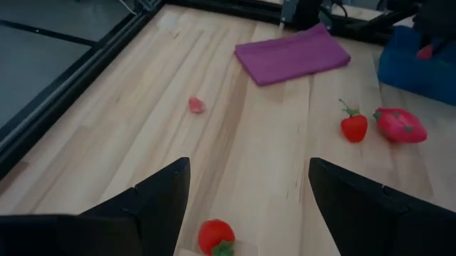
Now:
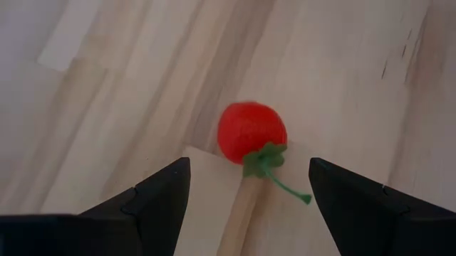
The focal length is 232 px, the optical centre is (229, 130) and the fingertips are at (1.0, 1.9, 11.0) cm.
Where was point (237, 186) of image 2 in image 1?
out of view
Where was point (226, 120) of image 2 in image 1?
[203, 229]
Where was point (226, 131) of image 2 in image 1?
[203, 235]
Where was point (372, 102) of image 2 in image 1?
[283, 213]
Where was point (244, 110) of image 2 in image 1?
[211, 224]
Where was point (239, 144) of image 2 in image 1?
[209, 242]
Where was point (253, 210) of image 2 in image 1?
out of view
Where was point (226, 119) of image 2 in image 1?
[202, 230]
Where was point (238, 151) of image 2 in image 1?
[208, 246]
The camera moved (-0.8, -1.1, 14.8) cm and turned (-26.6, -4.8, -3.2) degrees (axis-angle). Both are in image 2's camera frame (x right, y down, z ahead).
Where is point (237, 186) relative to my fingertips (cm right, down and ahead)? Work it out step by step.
In image 1: out of view, so can't triangulate
Depth ≈ 14.9 cm
Right of the camera = (x - centre x) × depth / focal length = (237 - 229) × 14.9 / 232 = 0.5 cm
Down from the camera = (y - centre y) × depth / focal length = (186 - 130) × 14.9 / 232 = 3.6 cm
Offset = (right, down, depth) - fingertips = (0.5, 3.6, 14.9) - (1.0, 1.9, 11.0) = (-0.5, 1.7, 3.9) cm
Between the fingers? no
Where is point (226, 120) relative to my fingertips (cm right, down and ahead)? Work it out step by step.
In image 1: (203, 229)
Lens distortion: small
Without the rotation = (203, 229) rotated by (26.6, 4.8, 3.2) degrees = (222, 115)
Shift in y = 115 - 120 = -5 px, too small to triangulate
Depth ≈ 13.0 cm
Right of the camera = (x - centre x) × depth / focal length = (226 - 229) × 13.0 / 232 = -0.2 cm
Down from the camera = (y - centre y) × depth / focal length = (120 - 130) × 13.0 / 232 = -0.6 cm
Offset = (right, down, depth) - fingertips = (-0.2, -0.6, 13.0) - (1.0, 1.9, 11.0) = (-1.2, -2.5, 2.0) cm
Between the fingers? no
